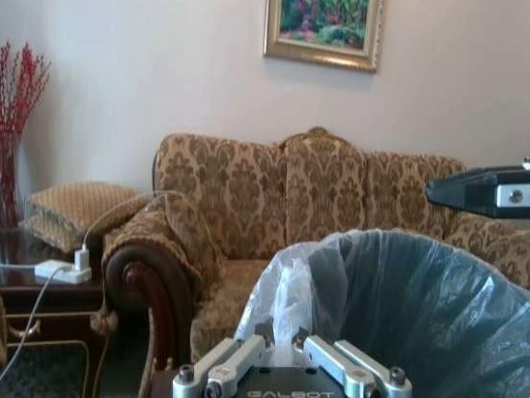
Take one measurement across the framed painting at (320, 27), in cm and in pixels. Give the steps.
True span ≈ 80.6 cm
Edge pixels: (265, 24), (381, 32)
Span in pixels = √((381 - 265)² + (32 - 24)²) = 116 px
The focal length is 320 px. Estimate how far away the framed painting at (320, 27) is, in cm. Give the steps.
Distance from the camera = focal length × true span / span in pixels = 320 × 80.6 / 116 = 222.3 cm
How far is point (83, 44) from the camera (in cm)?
184.0
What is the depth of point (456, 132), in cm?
241.4
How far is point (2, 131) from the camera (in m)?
1.654
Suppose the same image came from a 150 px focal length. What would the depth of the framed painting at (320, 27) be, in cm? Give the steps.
Distance from the camera = focal length × true span / span in pixels = 150 × 80.6 / 116 = 104.2 cm
